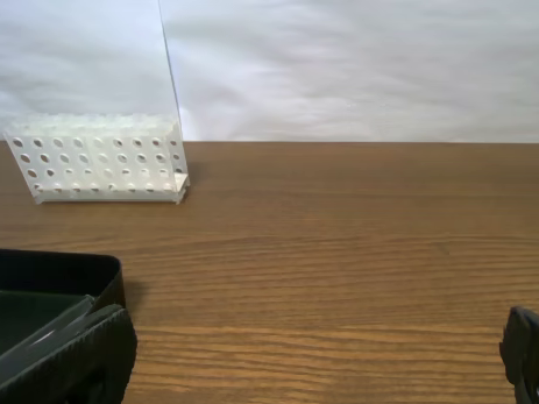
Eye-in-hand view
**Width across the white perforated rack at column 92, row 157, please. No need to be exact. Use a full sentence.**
The white perforated rack at column 92, row 157 is approximately 4 inches in width.

